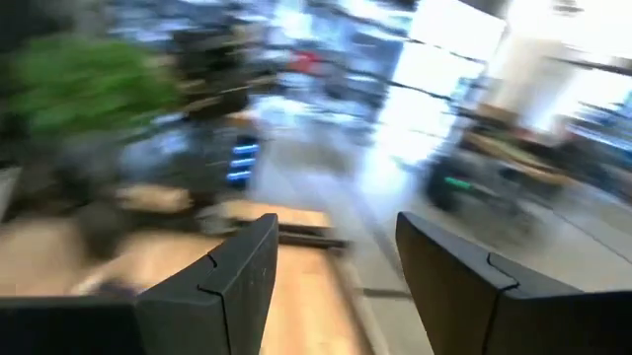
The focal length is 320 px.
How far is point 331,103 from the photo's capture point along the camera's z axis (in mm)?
4707

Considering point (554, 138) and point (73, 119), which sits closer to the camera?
point (73, 119)

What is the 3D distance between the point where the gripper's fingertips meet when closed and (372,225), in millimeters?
2724

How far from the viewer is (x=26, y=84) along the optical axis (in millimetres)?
452

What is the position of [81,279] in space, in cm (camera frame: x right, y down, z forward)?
(-43.3, 19.3, 59.3)

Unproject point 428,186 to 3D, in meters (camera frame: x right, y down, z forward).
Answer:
(1.263, 0.126, 3.634)

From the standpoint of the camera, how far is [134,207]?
77.9 cm

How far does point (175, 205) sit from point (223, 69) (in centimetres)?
44.9

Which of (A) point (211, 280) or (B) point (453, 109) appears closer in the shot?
(A) point (211, 280)

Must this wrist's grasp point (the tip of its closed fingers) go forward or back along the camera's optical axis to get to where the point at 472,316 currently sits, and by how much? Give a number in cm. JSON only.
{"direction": "back", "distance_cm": 3.8}

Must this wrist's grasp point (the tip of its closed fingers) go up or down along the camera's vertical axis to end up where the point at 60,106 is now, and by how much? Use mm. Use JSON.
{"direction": "up", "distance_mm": 122}

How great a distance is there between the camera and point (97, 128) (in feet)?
1.70

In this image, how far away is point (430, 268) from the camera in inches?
3.53

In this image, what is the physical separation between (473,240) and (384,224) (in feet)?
3.09

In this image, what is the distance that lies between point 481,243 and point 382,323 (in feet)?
5.67

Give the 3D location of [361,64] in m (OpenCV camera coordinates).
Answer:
(0.645, -1.545, 4.496)

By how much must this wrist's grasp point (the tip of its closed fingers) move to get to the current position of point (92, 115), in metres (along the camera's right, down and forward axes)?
(-0.360, -0.112, 0.394)

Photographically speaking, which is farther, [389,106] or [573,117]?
[389,106]

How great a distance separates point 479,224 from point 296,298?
10.657ft

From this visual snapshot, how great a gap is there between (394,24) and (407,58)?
0.48m

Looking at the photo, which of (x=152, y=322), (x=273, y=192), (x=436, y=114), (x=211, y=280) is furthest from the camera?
(x=436, y=114)

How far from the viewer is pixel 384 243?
8.453 ft

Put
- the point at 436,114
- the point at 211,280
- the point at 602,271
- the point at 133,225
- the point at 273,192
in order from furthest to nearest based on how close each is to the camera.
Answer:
the point at 436,114
the point at 602,271
the point at 273,192
the point at 133,225
the point at 211,280

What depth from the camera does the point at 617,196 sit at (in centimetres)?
372.1

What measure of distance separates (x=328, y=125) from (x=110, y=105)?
15.057 ft

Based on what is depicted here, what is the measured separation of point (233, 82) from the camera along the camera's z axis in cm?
51.8

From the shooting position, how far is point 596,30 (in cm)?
346.3
